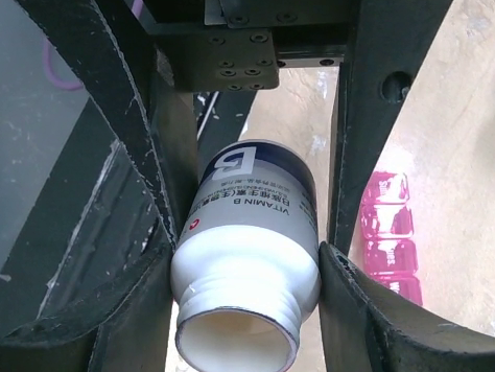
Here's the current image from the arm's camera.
> If the rule is 'grab the bottle near (245, 283) unless it is closer to the camera than the pink pill-organiser strip', should the bottle near (245, 283) be grabbed?
No.
> If a robot used the pink pill-organiser strip's position as its estimate of where the bottle near (245, 283) is, which way would that estimate be off in the image, right or left?
Right.
> To drag a cursor across this photo from the pink pill-organiser strip to the bottle near (245, 283), which way would you move the mouse, left or right?
Left.
